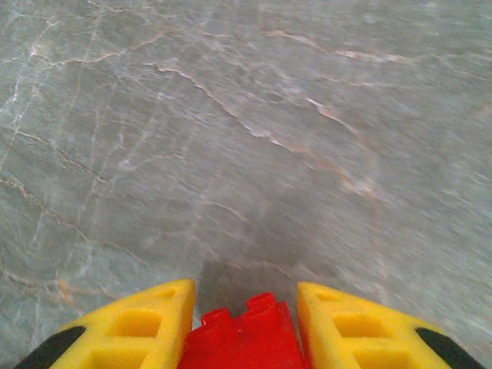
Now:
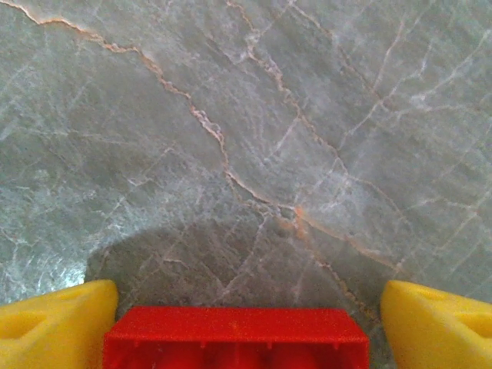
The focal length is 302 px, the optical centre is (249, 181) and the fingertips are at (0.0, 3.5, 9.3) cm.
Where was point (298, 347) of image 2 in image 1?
out of view
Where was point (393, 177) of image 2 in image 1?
[123, 230]
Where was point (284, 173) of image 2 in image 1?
[43, 257]
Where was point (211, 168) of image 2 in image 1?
out of view
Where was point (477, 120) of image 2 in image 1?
[171, 162]
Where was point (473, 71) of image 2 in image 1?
[159, 127]
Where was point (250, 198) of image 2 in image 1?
[24, 286]
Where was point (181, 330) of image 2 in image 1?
out of view
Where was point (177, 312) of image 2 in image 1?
out of view
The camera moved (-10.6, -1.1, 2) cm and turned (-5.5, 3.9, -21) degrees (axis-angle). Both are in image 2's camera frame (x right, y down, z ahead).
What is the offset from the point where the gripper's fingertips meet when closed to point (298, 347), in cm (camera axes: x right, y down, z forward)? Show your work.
Match in image 1: out of view, so can't triangulate
Depth ≈ 7.7 cm
Right of the camera = (x − centre x) × depth ÷ focal length = (298 − 249) × 7.7 ÷ 302 = 1.2 cm
Down from the camera = (y − centre y) × depth ÷ focal length = (347 − 181) × 7.7 ÷ 302 = 4.2 cm
Offset = (right, down, depth) − fingertips = (1.2, 4.2, 7.7) − (0.0, 3.5, 9.3) = (1.2, 0.7, -1.6) cm
Between the fingers? yes
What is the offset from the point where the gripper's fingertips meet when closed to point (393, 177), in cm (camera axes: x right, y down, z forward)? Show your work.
Match in image 1: (123, 230)
Lens distortion: small
With the camera's turn undone = (123, 230) rotated by (5.5, -3.9, 21) degrees = (95, 149)
Shift in x = 95 − 393 = -298 px
Pixels from centre = 95 − 249 = -154 px
Depth = (focal length × move right − pixels from centre × move ahead) ÷ shift = (302 × (-10.6) − (-154) × 2) ÷ (-298) = (-3201.2 − (-308)) ÷ (-298) = -2893.2 ÷ (-298) = 9.7 cm
Right of the camera = (x − centre x) × depth ÷ focal length = (393 − 249) × 9.7 ÷ 302 = 4.6 cm
Down from the camera = (y − centre y) × depth ÷ focal length = (177 − 181) × 9.7 ÷ 302 = -0.1 cm
Offset = (right, down, depth) − fingertips = (4.6, -0.1, 9.7) − (0.0, 3.5, 9.3) = (4.6, -3.6, 0.4) cm
Between the fingers? no
